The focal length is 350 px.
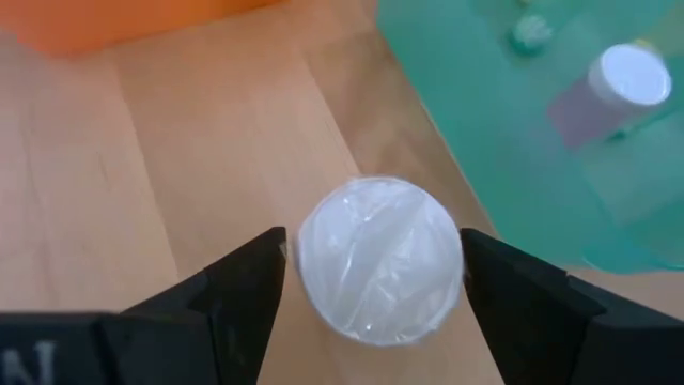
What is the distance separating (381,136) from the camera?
0.613 feet

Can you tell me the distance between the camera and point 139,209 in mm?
156

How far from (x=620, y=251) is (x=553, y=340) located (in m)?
0.077

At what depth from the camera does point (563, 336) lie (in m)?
0.064

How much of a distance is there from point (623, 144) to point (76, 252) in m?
0.288

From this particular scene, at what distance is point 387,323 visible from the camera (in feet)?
0.291

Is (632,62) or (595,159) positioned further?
(595,159)

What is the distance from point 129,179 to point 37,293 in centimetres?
5.8

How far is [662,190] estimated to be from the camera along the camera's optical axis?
19.0 cm

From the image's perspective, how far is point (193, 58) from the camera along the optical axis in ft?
0.615

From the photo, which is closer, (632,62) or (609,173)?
(632,62)

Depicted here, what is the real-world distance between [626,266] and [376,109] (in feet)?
0.429

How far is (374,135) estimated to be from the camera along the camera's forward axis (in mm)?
187

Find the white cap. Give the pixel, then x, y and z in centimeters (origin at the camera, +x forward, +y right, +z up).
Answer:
[379,260], at (9.4, 1.0, -1.8)

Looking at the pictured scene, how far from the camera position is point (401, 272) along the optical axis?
0.093 metres

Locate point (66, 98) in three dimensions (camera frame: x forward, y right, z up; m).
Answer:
(0.171, -0.138, 0.047)

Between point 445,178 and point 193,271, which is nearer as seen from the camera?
point 193,271

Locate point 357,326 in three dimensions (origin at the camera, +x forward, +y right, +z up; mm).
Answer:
(88, 4, -34)
